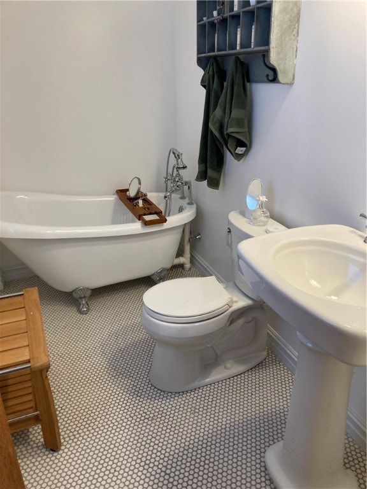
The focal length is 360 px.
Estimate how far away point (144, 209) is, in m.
2.301
